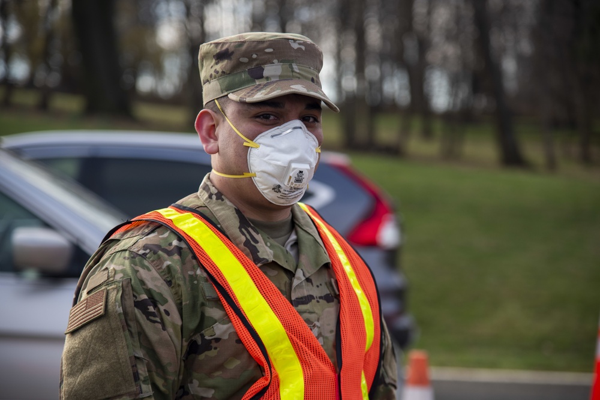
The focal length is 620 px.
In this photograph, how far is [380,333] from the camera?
2.06 meters

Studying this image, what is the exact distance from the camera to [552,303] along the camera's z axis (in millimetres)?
8516

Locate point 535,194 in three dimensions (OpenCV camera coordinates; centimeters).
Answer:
(586, -13, 1554)

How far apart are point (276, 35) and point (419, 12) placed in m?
28.7

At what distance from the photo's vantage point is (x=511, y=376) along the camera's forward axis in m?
6.00

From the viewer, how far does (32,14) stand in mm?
24969

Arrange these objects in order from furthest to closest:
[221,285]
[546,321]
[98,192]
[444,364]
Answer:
1. [546,321]
2. [444,364]
3. [98,192]
4. [221,285]

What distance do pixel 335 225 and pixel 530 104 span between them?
4236 cm

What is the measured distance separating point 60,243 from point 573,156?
27312 millimetres

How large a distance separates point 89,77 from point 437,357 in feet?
58.9

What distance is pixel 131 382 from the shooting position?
1.52 m

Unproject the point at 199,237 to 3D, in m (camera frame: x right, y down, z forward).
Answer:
(-0.28, 0.10, 1.72)

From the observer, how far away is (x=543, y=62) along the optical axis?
2423 cm

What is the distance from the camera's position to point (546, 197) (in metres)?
15.2

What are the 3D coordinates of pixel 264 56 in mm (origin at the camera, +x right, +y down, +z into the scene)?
(-103, -422, 1829)

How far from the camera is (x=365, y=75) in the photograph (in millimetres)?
27484

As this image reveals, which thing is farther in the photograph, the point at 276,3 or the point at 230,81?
the point at 276,3

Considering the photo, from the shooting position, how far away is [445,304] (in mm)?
8406

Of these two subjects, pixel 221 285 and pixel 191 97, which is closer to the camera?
pixel 221 285

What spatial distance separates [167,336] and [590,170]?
24.7m

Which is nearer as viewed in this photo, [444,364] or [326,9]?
[444,364]

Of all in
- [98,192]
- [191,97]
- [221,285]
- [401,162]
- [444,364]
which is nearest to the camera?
[221,285]

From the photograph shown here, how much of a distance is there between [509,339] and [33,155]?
559 centimetres
